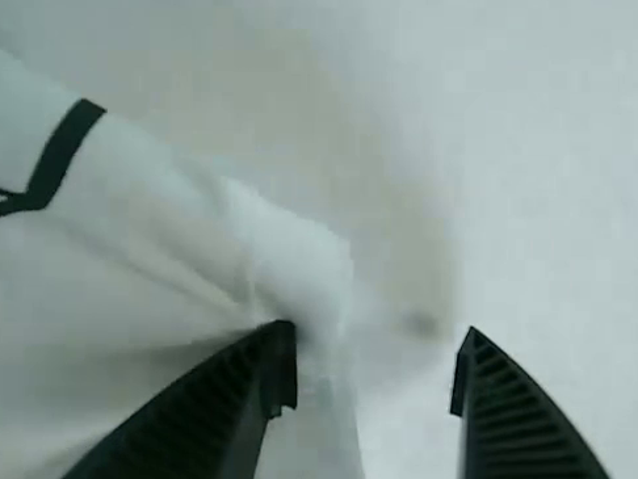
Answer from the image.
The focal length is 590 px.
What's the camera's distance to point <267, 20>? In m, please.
0.112 m
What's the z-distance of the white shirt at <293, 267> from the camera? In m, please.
0.119 m
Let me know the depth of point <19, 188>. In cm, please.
11.1 cm
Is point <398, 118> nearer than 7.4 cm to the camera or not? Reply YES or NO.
NO
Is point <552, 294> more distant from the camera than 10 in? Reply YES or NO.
NO
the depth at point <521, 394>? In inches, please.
4.1 in
